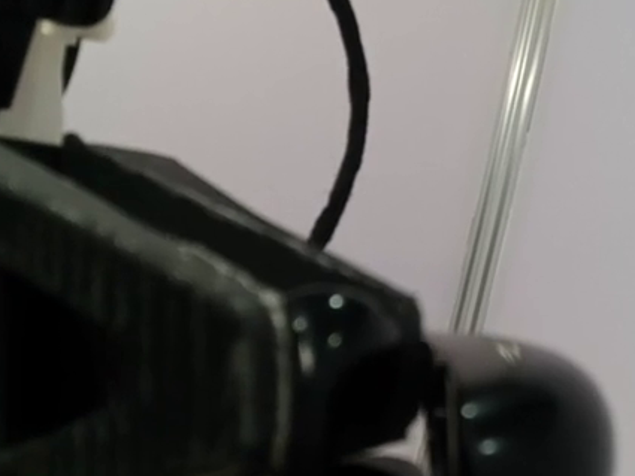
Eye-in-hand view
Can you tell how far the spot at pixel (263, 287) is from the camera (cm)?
7.3 centimeters

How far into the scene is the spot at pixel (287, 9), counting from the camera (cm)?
79.1 centimeters

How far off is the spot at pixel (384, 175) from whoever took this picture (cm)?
88.4 centimeters

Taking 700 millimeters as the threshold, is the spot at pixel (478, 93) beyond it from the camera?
yep

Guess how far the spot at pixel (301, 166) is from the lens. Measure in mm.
830 millimeters

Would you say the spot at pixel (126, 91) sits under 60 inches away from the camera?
yep

